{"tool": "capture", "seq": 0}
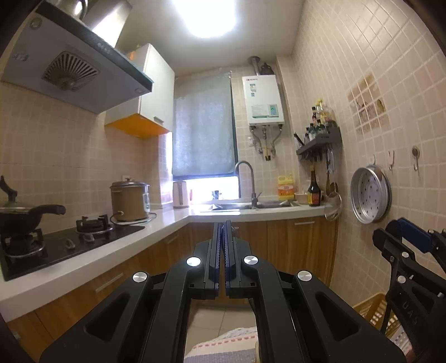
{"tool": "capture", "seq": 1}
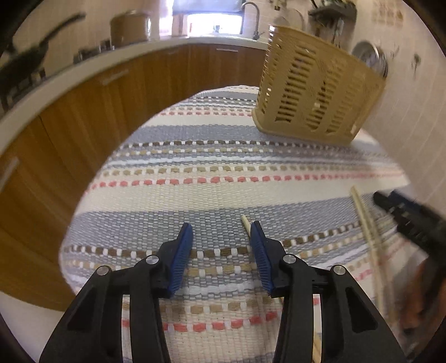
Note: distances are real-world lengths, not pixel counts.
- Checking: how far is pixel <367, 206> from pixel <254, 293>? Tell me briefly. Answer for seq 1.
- The distance is about 18.5cm.
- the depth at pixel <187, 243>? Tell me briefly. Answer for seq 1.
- Somewhere near 10.7cm.
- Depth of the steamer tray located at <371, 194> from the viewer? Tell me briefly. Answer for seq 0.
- About 60.0cm.
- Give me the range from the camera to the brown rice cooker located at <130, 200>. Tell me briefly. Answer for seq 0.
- It's 92.6cm away.
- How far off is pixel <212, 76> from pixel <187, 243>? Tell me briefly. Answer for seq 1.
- That's roughly 122.4cm.
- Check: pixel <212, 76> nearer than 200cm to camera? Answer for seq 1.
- yes
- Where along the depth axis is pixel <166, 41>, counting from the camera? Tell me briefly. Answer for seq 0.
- Somewhere near 111.3cm.
